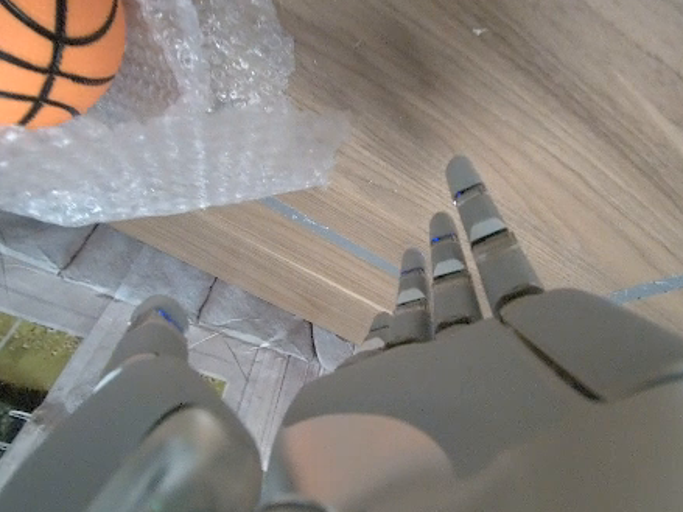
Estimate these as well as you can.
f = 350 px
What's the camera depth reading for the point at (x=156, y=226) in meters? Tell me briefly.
The scene depth at the point at (x=156, y=226) is 0.480 metres.
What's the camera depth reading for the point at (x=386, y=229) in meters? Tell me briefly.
The scene depth at the point at (x=386, y=229) is 0.321 metres.
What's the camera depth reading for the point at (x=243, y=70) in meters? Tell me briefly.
The scene depth at the point at (x=243, y=70) is 0.224 metres.
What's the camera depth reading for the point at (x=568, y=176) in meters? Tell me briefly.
The scene depth at the point at (x=568, y=176) is 0.218 metres.
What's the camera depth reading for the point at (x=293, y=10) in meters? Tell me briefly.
The scene depth at the point at (x=293, y=10) is 0.192 metres.
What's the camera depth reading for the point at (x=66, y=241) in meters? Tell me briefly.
The scene depth at the point at (x=66, y=241) is 0.507 metres.
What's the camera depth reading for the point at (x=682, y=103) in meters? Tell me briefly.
The point at (x=682, y=103) is at a depth of 0.166 metres.
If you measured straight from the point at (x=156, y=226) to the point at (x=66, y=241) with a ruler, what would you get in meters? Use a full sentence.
As the crow flies, the point at (x=156, y=226) to the point at (x=66, y=241) is 0.144 metres.
